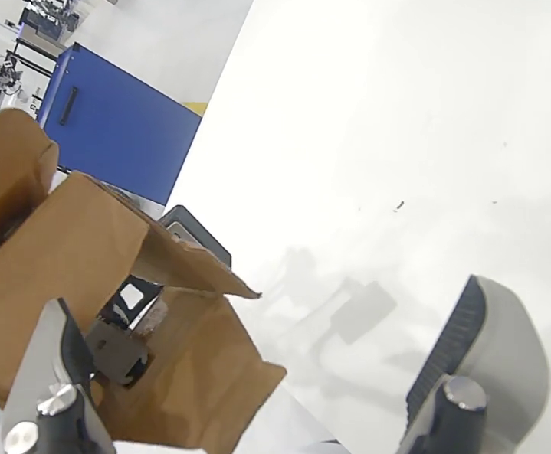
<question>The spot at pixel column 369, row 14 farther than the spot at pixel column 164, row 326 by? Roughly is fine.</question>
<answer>29 centimetres</answer>
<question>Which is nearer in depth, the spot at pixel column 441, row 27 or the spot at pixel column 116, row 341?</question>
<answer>the spot at pixel column 116, row 341</answer>
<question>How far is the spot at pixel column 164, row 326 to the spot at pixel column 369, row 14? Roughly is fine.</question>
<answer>45 centimetres</answer>
